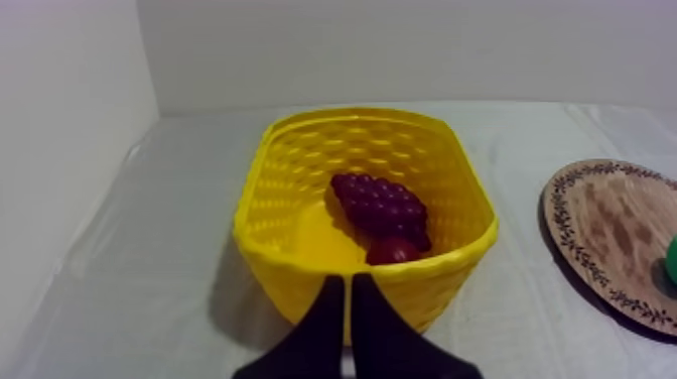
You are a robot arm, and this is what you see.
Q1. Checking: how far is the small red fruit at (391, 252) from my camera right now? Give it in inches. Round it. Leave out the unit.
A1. 12

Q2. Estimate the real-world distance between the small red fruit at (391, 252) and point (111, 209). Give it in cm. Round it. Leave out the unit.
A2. 40

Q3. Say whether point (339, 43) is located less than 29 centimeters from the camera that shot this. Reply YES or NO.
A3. NO

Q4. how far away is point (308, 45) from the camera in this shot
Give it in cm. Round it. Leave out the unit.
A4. 63

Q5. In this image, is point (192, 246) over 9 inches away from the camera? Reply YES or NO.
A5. YES

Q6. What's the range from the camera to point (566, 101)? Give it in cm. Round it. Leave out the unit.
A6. 65

